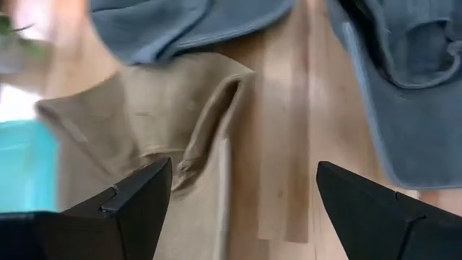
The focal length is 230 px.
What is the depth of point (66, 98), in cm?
22.9
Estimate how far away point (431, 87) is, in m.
0.186
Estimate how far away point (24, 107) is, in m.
0.284
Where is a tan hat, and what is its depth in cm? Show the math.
Pixel: (156, 113)
Edges: (56, 133), (227, 163)
Apparent size = sqrt((227 - 56)**2 + (163 - 133)**2) = 174 px
True size ~ 15.7 cm
Depth = focal length * true size / apparent size = 230 * 15.7 / 174 = 20.8 cm
